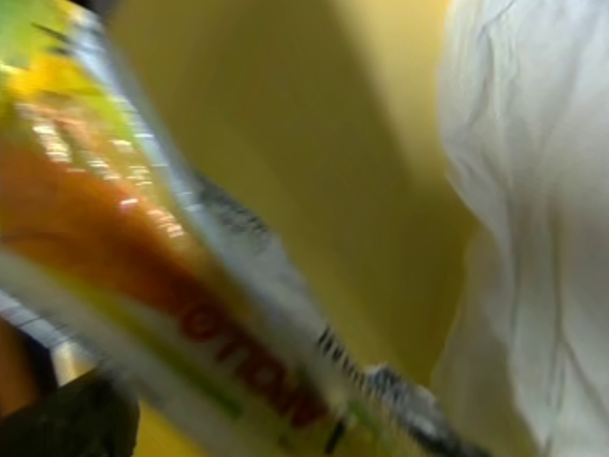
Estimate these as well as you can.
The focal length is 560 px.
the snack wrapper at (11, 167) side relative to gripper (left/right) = Left
